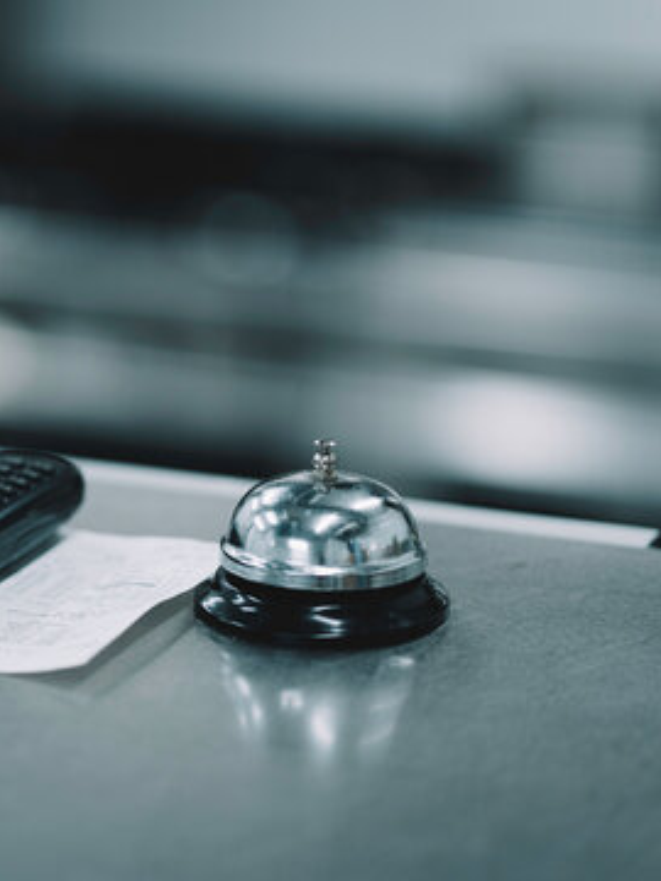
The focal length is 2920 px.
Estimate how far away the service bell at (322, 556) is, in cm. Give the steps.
Endpoints: (195, 600), (449, 600)
True span: about 8.5 cm
Span in pixels = 449 - 195 = 254 px
Depth = focal length * true span / span in pixels = 2920 * 8.5 / 254 = 97.7 cm
